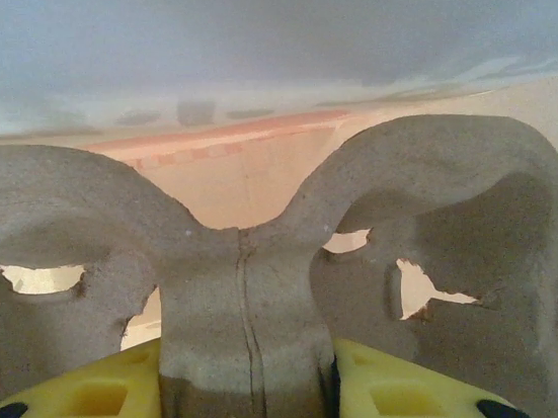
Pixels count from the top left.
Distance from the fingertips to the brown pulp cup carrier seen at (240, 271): three centimetres.
